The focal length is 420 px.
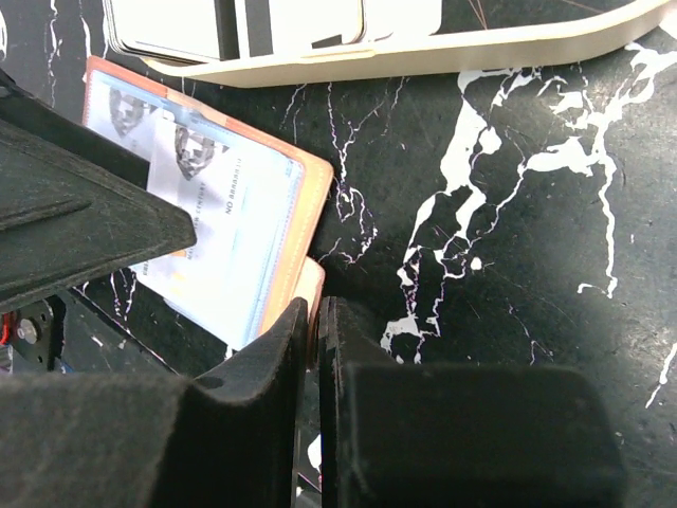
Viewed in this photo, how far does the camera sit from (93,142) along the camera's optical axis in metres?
0.19

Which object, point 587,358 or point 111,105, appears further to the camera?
point 111,105

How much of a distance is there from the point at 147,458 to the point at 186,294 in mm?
186

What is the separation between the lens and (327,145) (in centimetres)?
17.0

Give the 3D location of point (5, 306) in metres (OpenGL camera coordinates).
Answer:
(-0.096, -0.014, -0.118)

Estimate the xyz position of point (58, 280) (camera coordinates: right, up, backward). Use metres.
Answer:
(-0.087, -0.007, -0.128)

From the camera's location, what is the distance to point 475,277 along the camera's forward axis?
0.503 feet

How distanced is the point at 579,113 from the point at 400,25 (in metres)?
0.06

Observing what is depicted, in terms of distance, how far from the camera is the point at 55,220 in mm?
126

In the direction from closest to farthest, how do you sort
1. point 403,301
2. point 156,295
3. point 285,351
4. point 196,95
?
point 285,351 < point 403,301 < point 196,95 < point 156,295

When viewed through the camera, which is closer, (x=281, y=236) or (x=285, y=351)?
(x=285, y=351)

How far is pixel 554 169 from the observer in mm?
134

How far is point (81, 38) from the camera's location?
225 millimetres

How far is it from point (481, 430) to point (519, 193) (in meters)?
0.12

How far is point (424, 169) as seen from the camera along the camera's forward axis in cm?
15.4

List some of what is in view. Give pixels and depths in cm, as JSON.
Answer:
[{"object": "tan tray", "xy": [508, 43], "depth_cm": 9.6}]

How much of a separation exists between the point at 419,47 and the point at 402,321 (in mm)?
104

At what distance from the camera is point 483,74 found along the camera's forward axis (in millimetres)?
138
